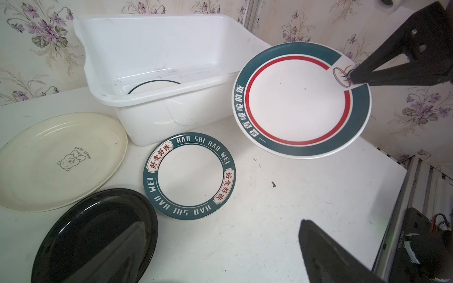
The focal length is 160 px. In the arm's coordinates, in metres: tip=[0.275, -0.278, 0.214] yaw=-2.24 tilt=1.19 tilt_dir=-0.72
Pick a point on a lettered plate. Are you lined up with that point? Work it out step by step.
Lettered plate: pixel (188, 175)
Spot straight below the gripper: (204, 266)
Offset right in the picture ≈ -0.041 m
Offset up in the picture ≈ 0.140 m
Picture right, in the arm's axes = (cos(yaw), sin(yaw)) = (cos(-2.24), sin(-2.24)) = (-0.620, -0.784)
Picture up, in the arm's axes = (-sin(yaw), cos(yaw)) = (0.784, -0.620)
Move = offset right * picture right + offset up * picture up = -0.041 * (-0.620, -0.784) + 0.140 * (0.784, -0.620) = (0.135, -0.055) m
New position = tip + move = (0.275, -0.278) + (0.135, -0.055) = (0.410, -0.333) m
Length of the move = sqrt(0.135^2 + (-0.055)^2) = 0.146 m
Lined up (within 0.02 m)? 0.146 >= 0.02, so no
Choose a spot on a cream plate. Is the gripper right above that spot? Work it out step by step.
Cream plate: pixel (56, 161)
Spot straight below the gripper: (204, 266)
Offset right in the picture ≈ -0.288 m
Offset up in the picture ≈ 0.147 m
Picture right, in the arm's axes = (cos(yaw), sin(yaw)) = (cos(-2.24), sin(-2.24)) = (-0.620, -0.784)
Picture up, in the arm's axes = (-sin(yaw), cos(yaw)) = (0.784, -0.620)
Move = offset right * picture right + offset up * picture up = -0.288 * (-0.620, -0.784) + 0.147 * (0.784, -0.620) = (0.294, 0.135) m
New position = tip + move = (0.275, -0.278) + (0.294, 0.135) = (0.569, -0.143) m
Length of the move = sqrt(0.294^2 + 0.135^2) = 0.324 m
Lined up (within 0.02 m)? 0.324 >= 0.02, so no
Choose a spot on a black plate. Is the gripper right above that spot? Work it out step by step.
Black plate: pixel (98, 237)
Spot straight below the gripper: (204, 266)
Offset right in the picture ≈ -0.163 m
Offset up in the picture ≈ 0.032 m
Picture right, in the arm's axes = (cos(yaw), sin(yaw)) = (cos(-2.24), sin(-2.24)) = (-0.620, -0.784)
Picture up, in the arm's axes = (-sin(yaw), cos(yaw)) = (0.784, -0.620)
Move = offset right * picture right + offset up * picture up = -0.163 * (-0.620, -0.784) + 0.032 * (0.784, -0.620) = (0.126, 0.108) m
New position = tip + move = (0.275, -0.278) + (0.126, 0.108) = (0.401, -0.170) m
Length of the move = sqrt(0.126^2 + 0.108^2) = 0.166 m
Lined up (within 0.02 m)? 0.166 >= 0.02, so no
